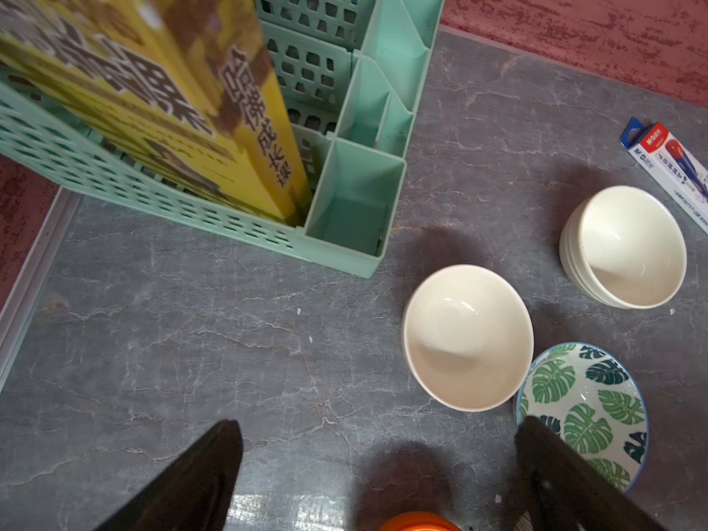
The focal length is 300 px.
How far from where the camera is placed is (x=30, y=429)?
0.926 feet

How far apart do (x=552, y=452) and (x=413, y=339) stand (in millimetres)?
218

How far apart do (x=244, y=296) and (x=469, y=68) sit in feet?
1.227

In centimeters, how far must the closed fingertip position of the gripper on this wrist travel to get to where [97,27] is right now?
14.9

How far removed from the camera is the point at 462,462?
286 millimetres

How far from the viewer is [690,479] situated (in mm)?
287

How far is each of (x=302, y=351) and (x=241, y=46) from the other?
0.242 m

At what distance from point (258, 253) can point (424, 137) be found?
0.226m

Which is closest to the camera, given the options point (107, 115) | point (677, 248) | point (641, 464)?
point (107, 115)

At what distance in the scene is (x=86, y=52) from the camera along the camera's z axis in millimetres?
122

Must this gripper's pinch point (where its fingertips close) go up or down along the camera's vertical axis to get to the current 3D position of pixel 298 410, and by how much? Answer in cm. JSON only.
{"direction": "down", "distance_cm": 8.0}

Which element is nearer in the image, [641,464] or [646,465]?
[641,464]

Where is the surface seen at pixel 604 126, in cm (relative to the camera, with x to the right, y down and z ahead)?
(32.6, -16.9, 36.1)

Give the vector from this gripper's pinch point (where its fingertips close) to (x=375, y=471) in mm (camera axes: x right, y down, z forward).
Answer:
(14, 132, 187)

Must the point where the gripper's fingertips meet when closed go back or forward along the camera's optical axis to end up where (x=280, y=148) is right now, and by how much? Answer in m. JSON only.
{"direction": "forward", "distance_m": 0.084}

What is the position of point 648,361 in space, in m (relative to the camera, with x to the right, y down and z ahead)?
(0.331, 0.101, 0.309)

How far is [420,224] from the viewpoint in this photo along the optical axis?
0.329 metres

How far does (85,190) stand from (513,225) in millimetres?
448

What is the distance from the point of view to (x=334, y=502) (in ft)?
0.906

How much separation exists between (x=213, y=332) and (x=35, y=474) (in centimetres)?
17.2

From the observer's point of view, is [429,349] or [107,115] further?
[429,349]

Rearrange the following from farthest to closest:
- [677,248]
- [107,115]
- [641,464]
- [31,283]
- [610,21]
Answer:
[610,21] → [31,283] → [677,248] → [641,464] → [107,115]

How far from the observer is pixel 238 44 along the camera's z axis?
11.5 cm

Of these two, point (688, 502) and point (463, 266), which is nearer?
point (463, 266)

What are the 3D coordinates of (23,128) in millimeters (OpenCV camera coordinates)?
(-204, -80, 202)

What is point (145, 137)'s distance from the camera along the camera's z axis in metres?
0.202

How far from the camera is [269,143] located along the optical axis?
167mm
